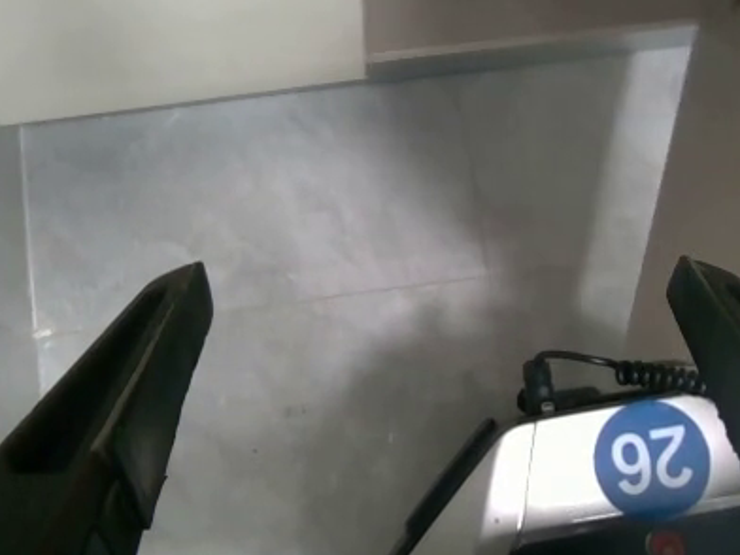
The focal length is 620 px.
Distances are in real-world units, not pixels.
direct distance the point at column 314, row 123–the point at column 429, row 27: 20 centimeters
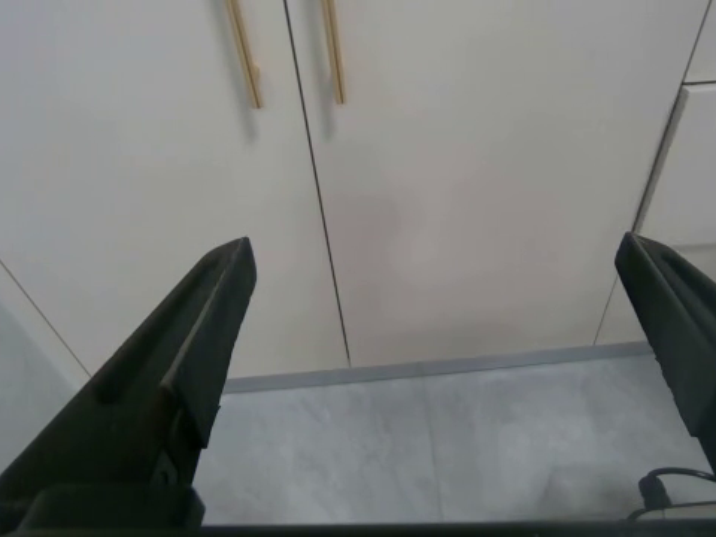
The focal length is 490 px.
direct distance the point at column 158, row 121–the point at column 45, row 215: 19 centimeters
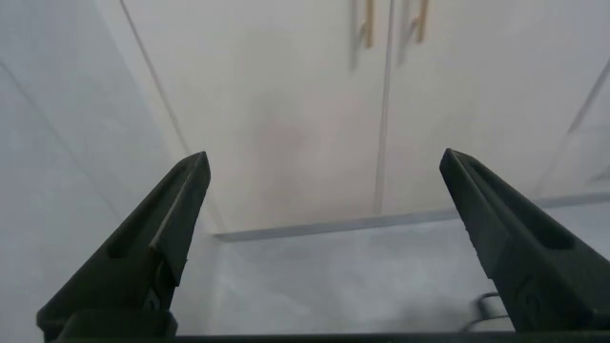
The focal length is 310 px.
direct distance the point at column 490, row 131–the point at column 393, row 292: 43 centimeters
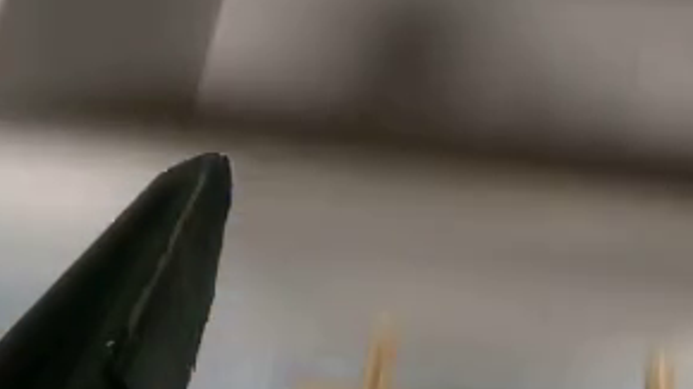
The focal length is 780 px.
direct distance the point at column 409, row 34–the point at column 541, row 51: 7 centimeters
